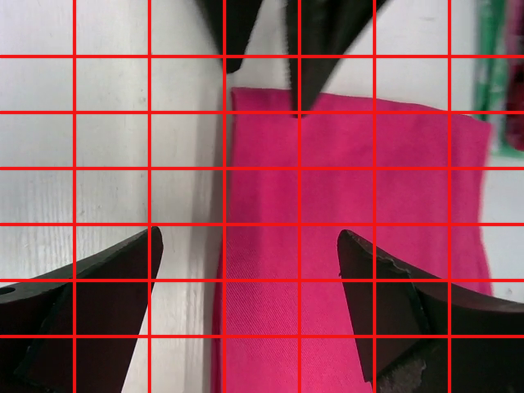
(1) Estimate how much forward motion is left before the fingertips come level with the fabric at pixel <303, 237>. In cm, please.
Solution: roughly 5.3 centimetres
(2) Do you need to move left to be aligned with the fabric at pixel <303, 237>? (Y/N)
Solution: N
